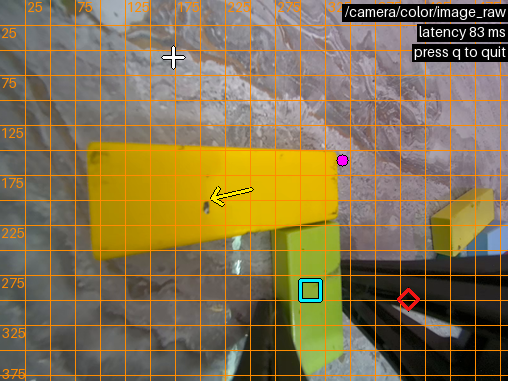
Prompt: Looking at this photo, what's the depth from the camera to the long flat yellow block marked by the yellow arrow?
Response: 0.072 m

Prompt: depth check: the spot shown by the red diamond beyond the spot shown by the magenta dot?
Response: No

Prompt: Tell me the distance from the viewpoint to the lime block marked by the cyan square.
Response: 0.091 m

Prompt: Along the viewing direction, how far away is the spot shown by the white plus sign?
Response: 0.080 m

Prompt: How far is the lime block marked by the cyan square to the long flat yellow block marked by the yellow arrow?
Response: 0.057 m

